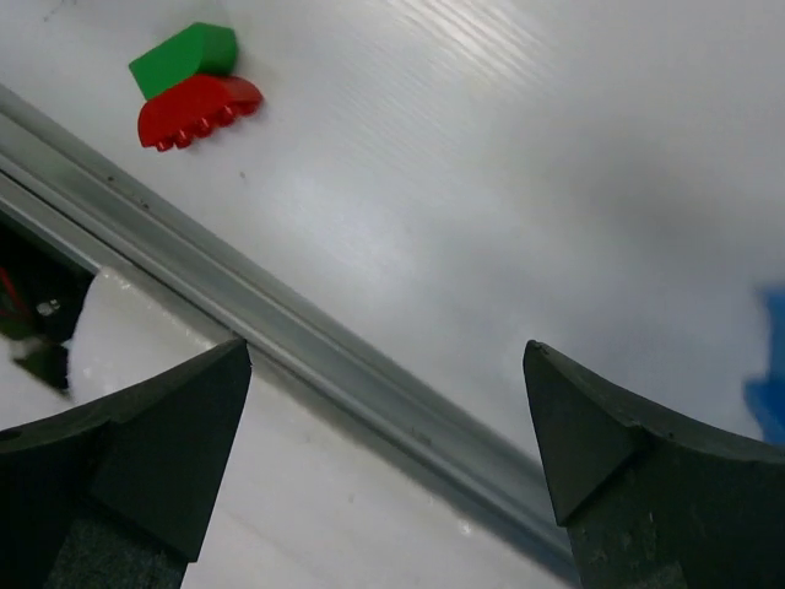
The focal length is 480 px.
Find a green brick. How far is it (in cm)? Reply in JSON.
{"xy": [202, 48], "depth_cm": 22.9}
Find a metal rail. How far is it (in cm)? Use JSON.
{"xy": [61, 189], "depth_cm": 32.8}
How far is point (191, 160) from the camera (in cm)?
28.7
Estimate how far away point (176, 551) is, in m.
0.10
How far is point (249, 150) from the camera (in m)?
0.28
